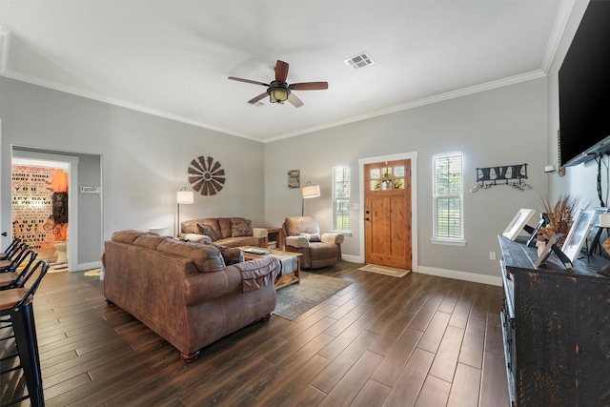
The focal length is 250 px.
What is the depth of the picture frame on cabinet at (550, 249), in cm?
120.0
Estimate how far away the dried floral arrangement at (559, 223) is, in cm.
156.5
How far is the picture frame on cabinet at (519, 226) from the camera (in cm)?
210.0
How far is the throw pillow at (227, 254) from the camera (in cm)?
238.0
